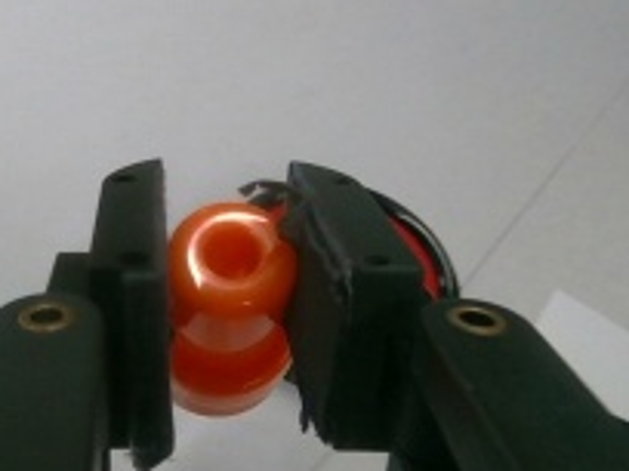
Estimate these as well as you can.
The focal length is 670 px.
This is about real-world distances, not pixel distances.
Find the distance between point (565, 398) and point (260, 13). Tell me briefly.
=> About 9.7 inches, straight-line.
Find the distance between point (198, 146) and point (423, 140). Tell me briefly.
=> About 3.3 inches, straight-line.
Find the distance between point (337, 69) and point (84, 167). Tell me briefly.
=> About 4.5 inches, straight-line.
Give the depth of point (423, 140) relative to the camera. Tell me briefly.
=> About 10.3 inches from the camera.
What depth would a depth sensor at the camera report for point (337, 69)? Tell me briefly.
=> The camera is 10.8 inches from point (337, 69).
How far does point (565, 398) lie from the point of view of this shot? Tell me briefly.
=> It's roughly 2.8 inches from the lens.
